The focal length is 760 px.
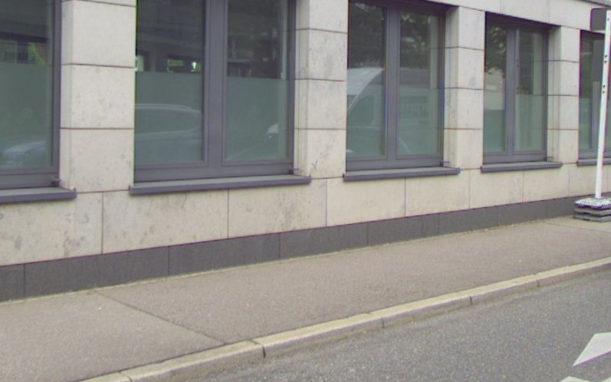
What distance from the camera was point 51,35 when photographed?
5.97 metres

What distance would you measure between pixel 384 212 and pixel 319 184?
45.4 inches

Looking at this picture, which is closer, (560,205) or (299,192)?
(299,192)

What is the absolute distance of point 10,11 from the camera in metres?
5.70

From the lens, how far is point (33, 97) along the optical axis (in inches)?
232

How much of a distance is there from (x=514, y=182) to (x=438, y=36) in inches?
90.2

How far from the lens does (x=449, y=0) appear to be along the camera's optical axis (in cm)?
961

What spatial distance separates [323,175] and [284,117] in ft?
2.33

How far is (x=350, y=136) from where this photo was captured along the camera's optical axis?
8.62m

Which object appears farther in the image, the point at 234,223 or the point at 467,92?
the point at 467,92

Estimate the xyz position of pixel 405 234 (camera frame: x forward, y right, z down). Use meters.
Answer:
(9.06, 1.15, 0.47)

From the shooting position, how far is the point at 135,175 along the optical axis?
635 cm

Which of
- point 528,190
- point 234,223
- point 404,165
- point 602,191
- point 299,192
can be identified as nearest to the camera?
point 234,223

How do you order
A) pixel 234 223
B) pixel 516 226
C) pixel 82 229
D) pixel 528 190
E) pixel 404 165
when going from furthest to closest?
pixel 528 190, pixel 516 226, pixel 404 165, pixel 234 223, pixel 82 229

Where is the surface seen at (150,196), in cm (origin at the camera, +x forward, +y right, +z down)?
(650, -134, 5)

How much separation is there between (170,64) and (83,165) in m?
1.33

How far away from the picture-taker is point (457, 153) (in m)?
9.83

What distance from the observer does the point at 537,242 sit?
913 centimetres

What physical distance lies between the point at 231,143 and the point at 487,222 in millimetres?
4314

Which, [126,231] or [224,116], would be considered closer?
[126,231]

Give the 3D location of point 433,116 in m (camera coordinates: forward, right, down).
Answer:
(9.94, 1.63, -0.94)

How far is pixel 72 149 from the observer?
5961mm

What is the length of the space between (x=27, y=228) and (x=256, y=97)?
2.76 metres
